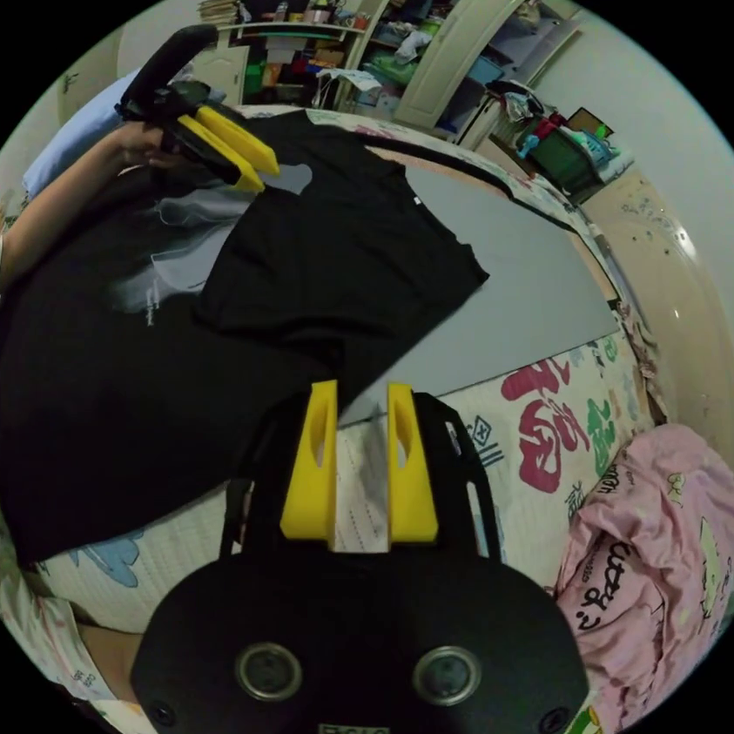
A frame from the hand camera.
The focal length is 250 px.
Estimate the distance from the camera to the point at (567, 400).
A: 76.9 cm B: 53.6 cm
Answer:
B: 53.6 cm
From where this photo was taken, how far away is the point at (447, 310)?
A: 67.1 cm B: 47.1 cm C: 23.1 cm D: 33.0 cm
Answer:
B: 47.1 cm
please estimate depth for the point at (528, 362)
A: 51.2 cm B: 96.8 cm
Answer:
A: 51.2 cm
